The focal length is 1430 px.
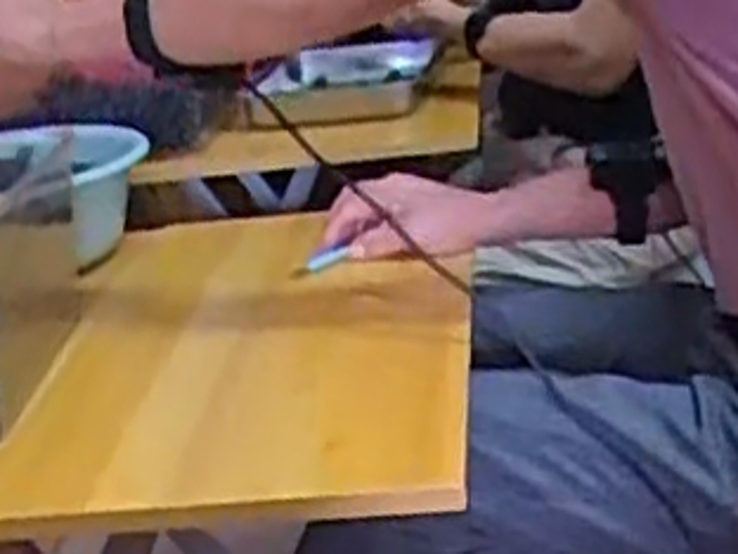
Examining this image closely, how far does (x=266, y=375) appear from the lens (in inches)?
42.77

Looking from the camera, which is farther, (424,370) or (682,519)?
(424,370)

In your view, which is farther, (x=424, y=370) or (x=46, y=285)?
(x=46, y=285)

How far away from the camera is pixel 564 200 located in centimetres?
113.5

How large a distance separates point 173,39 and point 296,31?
0.081 metres

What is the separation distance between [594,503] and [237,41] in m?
0.386

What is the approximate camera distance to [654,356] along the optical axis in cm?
112.7

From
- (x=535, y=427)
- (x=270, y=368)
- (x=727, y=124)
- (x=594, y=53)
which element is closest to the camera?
(x=727, y=124)

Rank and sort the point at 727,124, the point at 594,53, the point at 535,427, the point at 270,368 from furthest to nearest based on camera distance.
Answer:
the point at 594,53 → the point at 270,368 → the point at 535,427 → the point at 727,124

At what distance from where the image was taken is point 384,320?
1.063 metres

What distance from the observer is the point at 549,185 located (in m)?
1.139

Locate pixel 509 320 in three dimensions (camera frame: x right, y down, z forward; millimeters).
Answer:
(111, 34, 1122)

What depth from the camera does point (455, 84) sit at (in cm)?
166.3

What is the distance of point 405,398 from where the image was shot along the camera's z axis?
3.519ft

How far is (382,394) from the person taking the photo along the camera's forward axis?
1.077 metres

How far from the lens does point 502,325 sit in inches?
43.94

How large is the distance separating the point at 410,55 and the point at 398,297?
52.6 cm

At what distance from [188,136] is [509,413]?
0.602 meters

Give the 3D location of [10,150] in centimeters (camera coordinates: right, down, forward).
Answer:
(-30.5, -10.8, 121.3)

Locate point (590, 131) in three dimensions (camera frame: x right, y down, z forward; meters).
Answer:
(0.251, -0.165, 1.623)

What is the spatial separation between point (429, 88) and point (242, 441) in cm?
66.7

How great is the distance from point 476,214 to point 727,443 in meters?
0.308

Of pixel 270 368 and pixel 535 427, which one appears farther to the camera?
pixel 270 368
